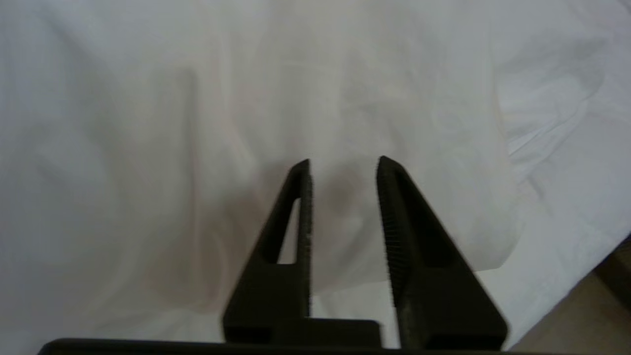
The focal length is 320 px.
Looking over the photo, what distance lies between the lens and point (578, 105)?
31.6 cm

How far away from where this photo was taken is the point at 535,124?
0.267 m

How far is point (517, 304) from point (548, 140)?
6.37 inches

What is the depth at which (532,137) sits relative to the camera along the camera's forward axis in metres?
0.263

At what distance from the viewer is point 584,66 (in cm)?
30.5

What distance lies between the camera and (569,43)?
287mm

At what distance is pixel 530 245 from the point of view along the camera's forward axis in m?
0.342

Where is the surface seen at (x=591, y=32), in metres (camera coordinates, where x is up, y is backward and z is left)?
(0.142, -0.303, -0.263)

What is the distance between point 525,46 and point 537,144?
0.081m

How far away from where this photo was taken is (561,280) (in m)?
0.351

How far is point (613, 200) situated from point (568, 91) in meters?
0.223

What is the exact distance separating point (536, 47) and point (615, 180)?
11.96 inches

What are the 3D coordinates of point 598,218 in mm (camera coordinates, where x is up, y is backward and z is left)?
(-47, -397, -355)

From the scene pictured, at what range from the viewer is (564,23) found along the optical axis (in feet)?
0.937

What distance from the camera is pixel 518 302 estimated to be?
315 millimetres

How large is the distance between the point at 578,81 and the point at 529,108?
0.315 feet

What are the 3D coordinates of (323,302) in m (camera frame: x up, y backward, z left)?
(-0.093, -0.245, -0.006)

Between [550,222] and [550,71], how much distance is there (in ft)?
0.587

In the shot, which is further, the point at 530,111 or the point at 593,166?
the point at 593,166
